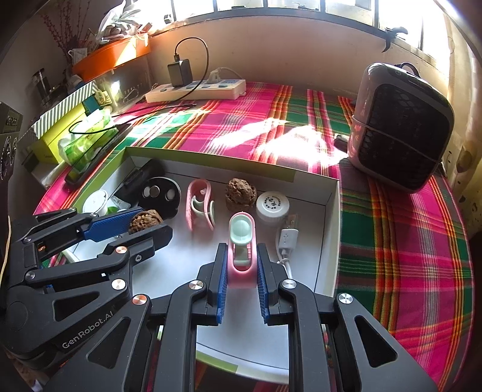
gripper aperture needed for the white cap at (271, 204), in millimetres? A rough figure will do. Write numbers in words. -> Twenty-seven millimetres.
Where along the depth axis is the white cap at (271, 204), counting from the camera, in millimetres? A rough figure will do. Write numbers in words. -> One hundred forty-four millimetres.
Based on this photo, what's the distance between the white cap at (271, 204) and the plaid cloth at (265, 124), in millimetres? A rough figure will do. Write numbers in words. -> One hundred sixty-five millimetres.
